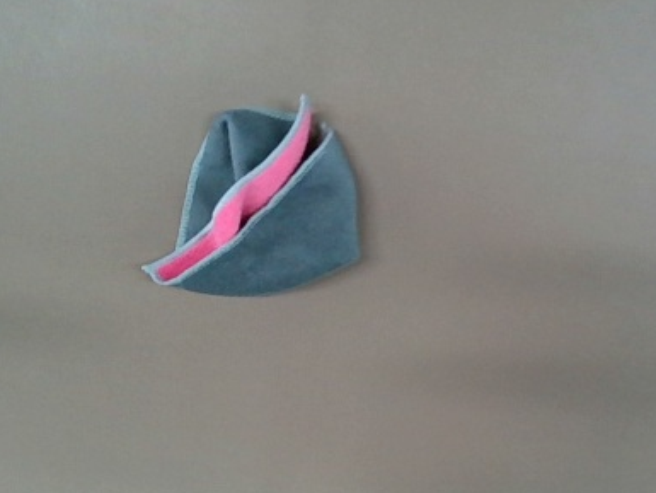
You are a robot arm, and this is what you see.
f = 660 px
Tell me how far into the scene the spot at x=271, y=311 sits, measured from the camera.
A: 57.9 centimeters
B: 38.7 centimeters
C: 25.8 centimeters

A: 57.9 centimeters

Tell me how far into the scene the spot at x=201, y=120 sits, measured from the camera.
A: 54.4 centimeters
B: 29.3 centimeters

A: 54.4 centimeters

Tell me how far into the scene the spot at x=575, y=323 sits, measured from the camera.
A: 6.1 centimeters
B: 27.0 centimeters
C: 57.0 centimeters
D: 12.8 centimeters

C: 57.0 centimeters

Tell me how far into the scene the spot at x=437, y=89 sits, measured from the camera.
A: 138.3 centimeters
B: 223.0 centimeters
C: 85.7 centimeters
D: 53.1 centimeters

D: 53.1 centimeters

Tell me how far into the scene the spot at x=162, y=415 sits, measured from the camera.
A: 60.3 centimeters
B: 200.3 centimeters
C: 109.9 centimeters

A: 60.3 centimeters

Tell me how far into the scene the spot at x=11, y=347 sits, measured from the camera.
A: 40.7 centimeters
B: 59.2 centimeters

B: 59.2 centimeters

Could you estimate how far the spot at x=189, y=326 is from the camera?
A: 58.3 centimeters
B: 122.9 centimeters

A: 58.3 centimeters

